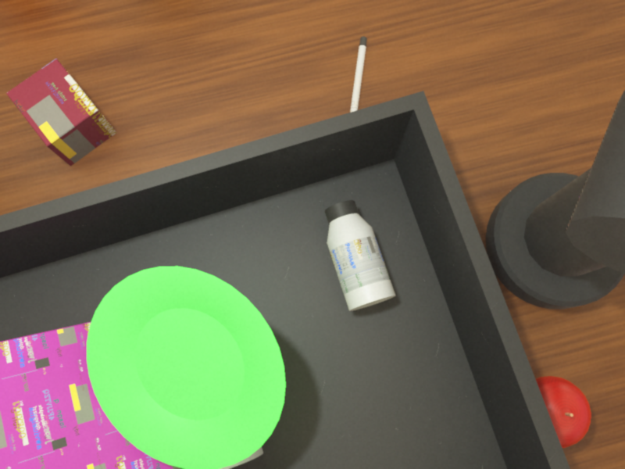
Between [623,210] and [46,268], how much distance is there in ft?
1.611

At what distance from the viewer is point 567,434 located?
486 mm

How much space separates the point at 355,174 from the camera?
586 mm

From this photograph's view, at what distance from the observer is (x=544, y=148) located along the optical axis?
59.6 centimetres

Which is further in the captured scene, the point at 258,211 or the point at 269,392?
the point at 258,211

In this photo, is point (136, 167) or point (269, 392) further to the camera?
point (136, 167)

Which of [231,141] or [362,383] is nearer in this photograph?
[362,383]

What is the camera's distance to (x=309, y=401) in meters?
0.538

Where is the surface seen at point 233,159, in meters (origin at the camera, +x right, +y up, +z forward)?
(-0.063, 0.059, 0.465)

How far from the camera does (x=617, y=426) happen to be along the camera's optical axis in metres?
0.537

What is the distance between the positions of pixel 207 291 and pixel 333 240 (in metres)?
0.149

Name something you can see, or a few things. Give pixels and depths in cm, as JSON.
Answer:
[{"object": "box", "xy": [61, 112], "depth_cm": 54.2}, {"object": "bottle", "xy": [357, 257], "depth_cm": 52.2}]

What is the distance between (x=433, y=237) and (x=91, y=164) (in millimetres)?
344

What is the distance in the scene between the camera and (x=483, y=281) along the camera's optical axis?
445 millimetres

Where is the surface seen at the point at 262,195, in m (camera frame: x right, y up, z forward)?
(-0.048, 0.037, 0.571)

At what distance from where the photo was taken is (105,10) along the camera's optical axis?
628mm

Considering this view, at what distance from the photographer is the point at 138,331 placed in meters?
0.455

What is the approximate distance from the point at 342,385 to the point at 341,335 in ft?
0.149
